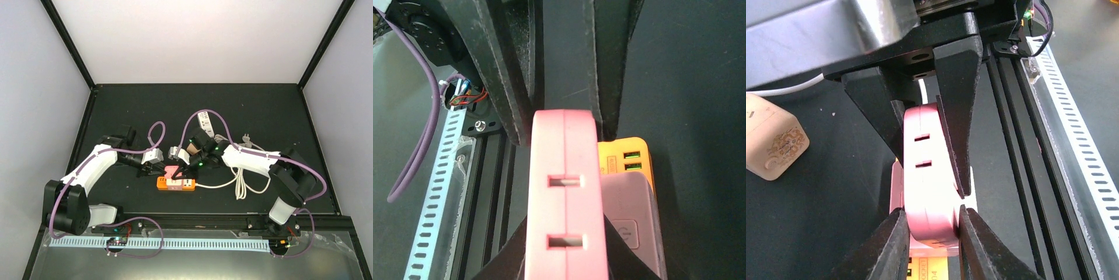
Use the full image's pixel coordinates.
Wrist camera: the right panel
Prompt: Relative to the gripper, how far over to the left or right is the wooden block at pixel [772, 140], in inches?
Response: Around 5.8 in left.

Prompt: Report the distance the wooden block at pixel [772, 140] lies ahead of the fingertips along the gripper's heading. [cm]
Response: Something like 11.0 cm.

